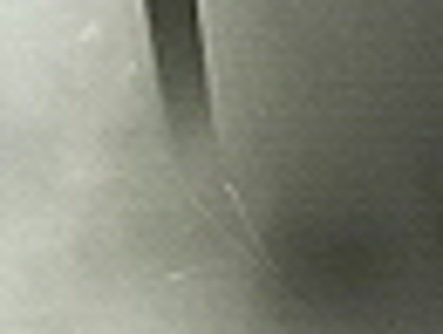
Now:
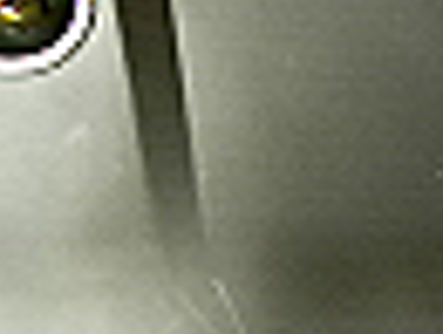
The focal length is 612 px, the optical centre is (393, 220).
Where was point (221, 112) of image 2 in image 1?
[234, 17]
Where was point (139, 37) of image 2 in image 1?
out of view
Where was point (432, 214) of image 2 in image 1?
out of view
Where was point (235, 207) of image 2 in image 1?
[248, 114]
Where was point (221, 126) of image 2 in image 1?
[234, 31]
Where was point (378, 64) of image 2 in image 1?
out of view
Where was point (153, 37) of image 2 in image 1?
out of view
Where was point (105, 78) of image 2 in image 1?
out of view
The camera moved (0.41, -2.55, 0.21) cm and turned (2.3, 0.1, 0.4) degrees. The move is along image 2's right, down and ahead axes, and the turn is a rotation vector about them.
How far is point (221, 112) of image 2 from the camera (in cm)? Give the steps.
Match in image 1: (234, 17)
Lens distortion: small
With the camera's turn undone = (234, 17) rotated by (-2.3, -0.1, -0.4) degrees = (234, 45)
Shift in y = 45 - 112 = -67 px
Pixels from centre = 45 - 220 = -175 px
Depth = (focal length × move down - pixels from centre × move ahead) / shift = (612 × (-2.55) - (-175) × 0.21) / (-67) = (-1560.6 - (-36.75)) / (-67) = -1523.85 / (-67) = 22.7 cm
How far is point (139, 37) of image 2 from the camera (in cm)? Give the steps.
Match in image 1: out of view, so can't triangulate
Depth by eye ≈ 21.4 cm
